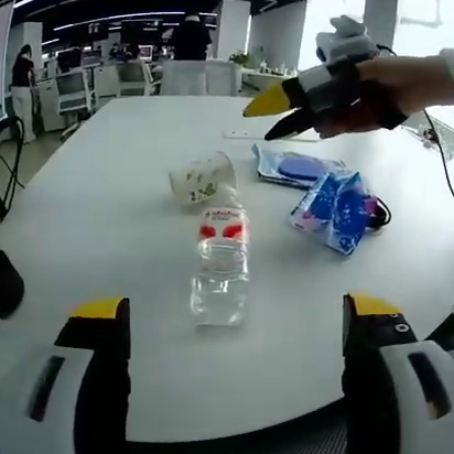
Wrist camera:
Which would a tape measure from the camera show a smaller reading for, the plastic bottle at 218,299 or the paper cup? The plastic bottle
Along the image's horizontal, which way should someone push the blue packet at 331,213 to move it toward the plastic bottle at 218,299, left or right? Left
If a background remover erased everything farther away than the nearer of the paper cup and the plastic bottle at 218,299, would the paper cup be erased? Yes
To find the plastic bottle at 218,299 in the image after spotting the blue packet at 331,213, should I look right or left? Left
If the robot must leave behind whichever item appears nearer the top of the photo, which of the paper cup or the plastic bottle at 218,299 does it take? The plastic bottle
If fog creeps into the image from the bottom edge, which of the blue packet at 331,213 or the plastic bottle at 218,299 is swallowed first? The plastic bottle
